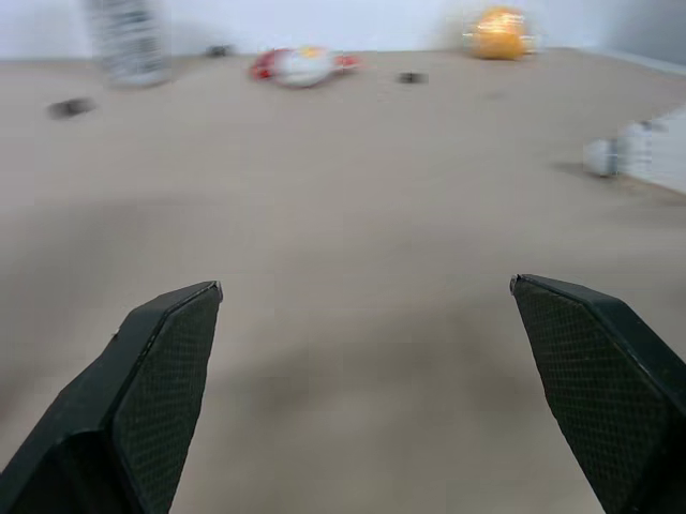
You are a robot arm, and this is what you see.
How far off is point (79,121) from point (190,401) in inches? 14.1 in
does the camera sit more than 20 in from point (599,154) No
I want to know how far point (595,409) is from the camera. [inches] 2.8 in
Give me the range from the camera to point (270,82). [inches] 18.7 in
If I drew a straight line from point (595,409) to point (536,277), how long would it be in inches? 1.3 in
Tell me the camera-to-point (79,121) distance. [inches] 13.7 in
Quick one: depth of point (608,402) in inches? 2.7 in
